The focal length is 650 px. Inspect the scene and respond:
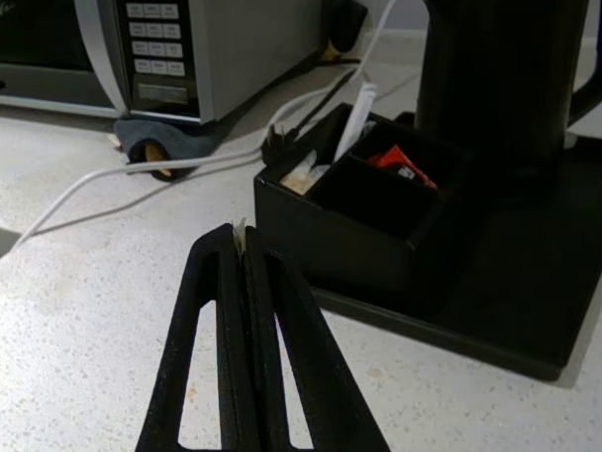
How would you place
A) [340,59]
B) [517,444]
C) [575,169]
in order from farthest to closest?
[340,59]
[575,169]
[517,444]

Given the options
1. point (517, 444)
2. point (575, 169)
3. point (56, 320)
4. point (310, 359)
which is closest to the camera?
point (310, 359)

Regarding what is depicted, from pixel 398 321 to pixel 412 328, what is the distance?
11 mm

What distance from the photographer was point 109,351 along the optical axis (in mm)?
445

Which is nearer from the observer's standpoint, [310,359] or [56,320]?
[310,359]

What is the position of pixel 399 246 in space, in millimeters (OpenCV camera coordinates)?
(62, 14, 442)

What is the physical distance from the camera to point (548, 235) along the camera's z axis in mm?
562

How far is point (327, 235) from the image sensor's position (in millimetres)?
461

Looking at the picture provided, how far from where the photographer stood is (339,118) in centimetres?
57.5

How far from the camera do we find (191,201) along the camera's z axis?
630 millimetres

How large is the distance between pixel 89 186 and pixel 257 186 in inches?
10.75

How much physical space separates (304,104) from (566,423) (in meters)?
0.505

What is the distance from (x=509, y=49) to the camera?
1.822 ft

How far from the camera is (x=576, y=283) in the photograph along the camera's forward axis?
19.86 inches

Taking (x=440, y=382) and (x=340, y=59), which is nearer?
(x=440, y=382)

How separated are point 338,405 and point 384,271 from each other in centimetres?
36.5

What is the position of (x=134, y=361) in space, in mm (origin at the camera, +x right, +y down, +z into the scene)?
(-116, 95, 435)

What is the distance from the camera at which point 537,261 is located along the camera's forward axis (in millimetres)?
532

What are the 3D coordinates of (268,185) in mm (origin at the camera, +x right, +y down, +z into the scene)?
(-24, -28, 464)

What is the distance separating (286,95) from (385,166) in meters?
0.338

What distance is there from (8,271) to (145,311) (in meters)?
0.144

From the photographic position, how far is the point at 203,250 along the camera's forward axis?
11.9 centimetres

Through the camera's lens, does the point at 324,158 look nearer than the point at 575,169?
Yes
